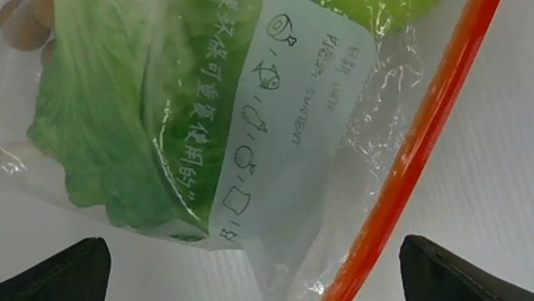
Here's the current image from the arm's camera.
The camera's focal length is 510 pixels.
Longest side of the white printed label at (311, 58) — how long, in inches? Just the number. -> 3.8
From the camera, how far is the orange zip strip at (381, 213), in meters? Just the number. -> 0.224
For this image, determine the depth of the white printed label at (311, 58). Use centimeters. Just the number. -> 19.9
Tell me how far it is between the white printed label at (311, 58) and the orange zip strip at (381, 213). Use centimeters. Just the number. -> 7.4
